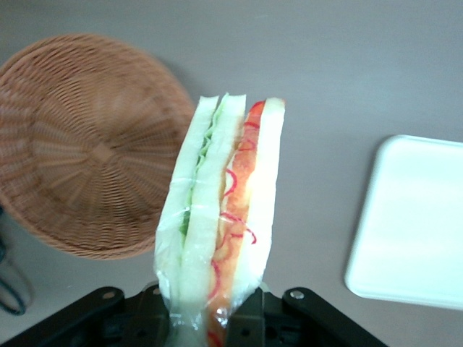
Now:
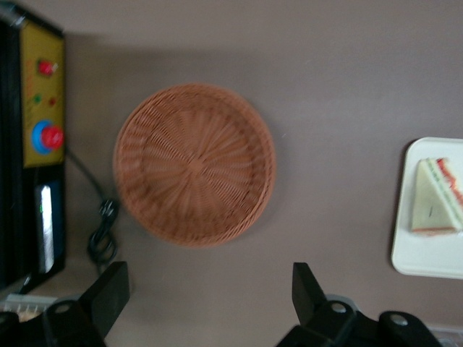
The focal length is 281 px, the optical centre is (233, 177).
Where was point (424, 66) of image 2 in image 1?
[414, 38]
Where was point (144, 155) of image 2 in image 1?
[33, 132]
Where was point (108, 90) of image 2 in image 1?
out of view
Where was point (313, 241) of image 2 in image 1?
hidden
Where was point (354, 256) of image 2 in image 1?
[301, 272]
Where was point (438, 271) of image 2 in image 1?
[396, 292]
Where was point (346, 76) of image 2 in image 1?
[311, 43]
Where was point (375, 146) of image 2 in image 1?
[339, 141]
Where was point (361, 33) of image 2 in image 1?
out of view
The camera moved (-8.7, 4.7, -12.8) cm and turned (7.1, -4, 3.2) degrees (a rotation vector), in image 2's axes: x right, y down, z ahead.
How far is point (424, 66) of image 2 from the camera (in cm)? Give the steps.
Same point in image 1: (414, 38)
Lens distortion: small
Corrected for the turn = (414, 38) rotated by (-7.1, 4, -3.2) degrees = (425, 64)
Parallax in y = 64 − 66 = -2 px, too small to triangulate
Estimated depth ≈ 50.1 cm
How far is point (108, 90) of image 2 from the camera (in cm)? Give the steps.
Same point in image 1: out of view, so can't triangulate
Estimated depth ≈ 54.9 cm
